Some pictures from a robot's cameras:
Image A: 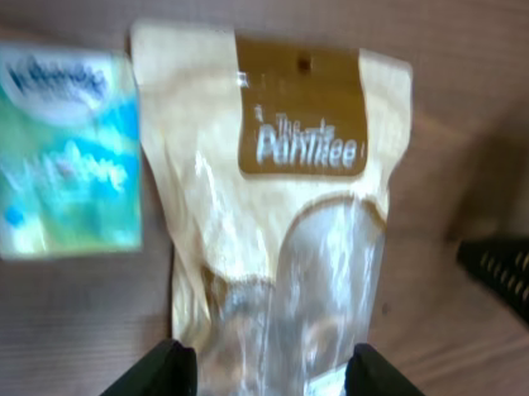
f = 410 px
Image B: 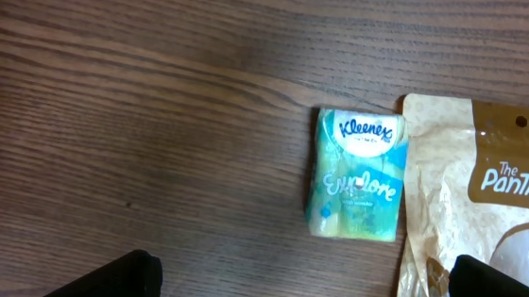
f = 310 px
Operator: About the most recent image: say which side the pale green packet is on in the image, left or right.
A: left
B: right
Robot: B
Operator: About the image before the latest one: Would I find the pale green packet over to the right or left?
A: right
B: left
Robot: B
